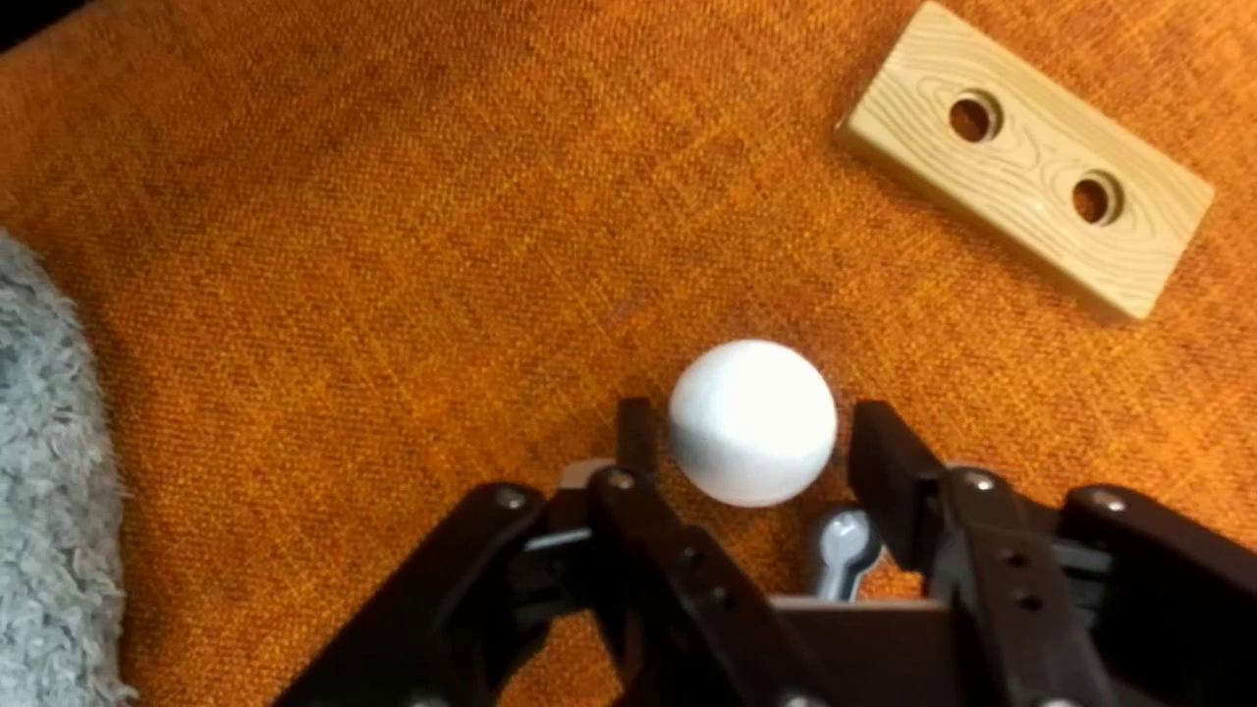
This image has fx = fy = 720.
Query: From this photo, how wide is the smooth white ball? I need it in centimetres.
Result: 3.7cm
